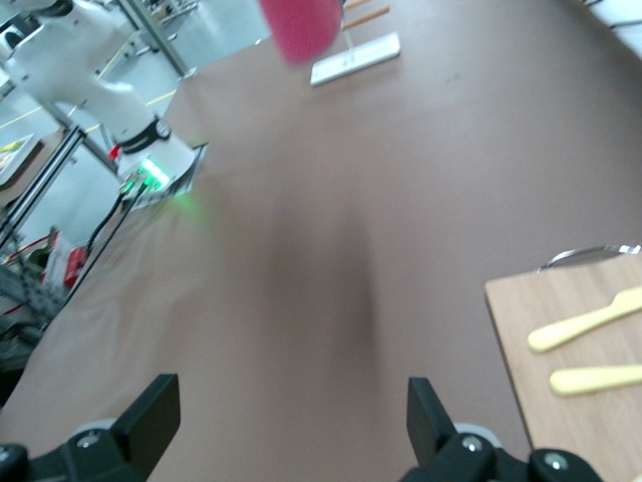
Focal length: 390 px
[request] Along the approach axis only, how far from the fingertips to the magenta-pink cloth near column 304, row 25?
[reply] Roughly 0.172 metres
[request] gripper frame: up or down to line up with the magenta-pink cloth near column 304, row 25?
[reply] Up
